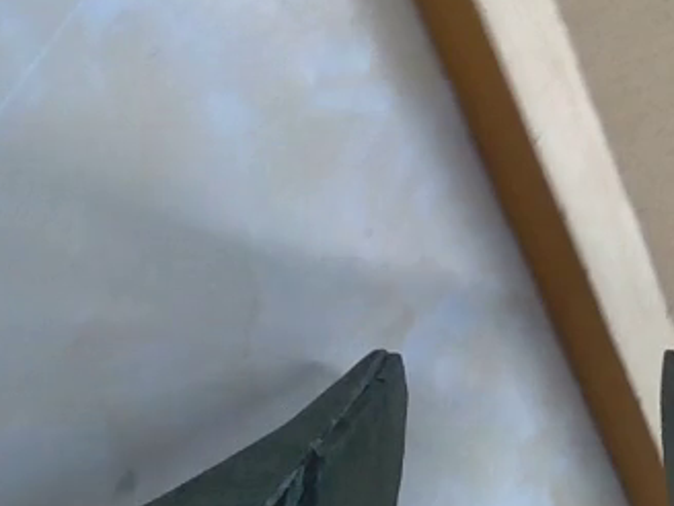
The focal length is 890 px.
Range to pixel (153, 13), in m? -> about 0.142 m
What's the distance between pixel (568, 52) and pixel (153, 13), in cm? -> about 6.7 cm
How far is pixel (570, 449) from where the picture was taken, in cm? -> about 17.9 cm
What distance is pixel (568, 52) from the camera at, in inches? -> about 5.9 in
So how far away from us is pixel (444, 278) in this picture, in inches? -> about 6.5 in
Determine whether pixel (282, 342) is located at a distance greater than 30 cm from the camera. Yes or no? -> no
